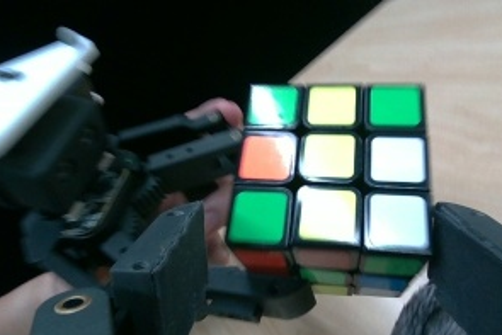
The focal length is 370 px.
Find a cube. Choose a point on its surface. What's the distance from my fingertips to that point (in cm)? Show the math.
Where the fingertips would meet: pixel (317, 225), depth ~ 11.2 cm
Cube: pixel (327, 225), depth ~ 9.1 cm
Forward = object depth - fingertip depth = 9.1 - 11.2 = -2.1 cm
Right of the fingertips ~ 0.1 cm
Down from the fingertips ~ -0.1 cm
Total distance = sqrt(forward**2 + right**2 + down**2) = sqrt((-2.1)**2 + 0.1**2 + (-0.1)**2) = 2.1 cm
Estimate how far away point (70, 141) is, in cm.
15.7
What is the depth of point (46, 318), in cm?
6.2
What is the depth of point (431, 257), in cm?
8.8
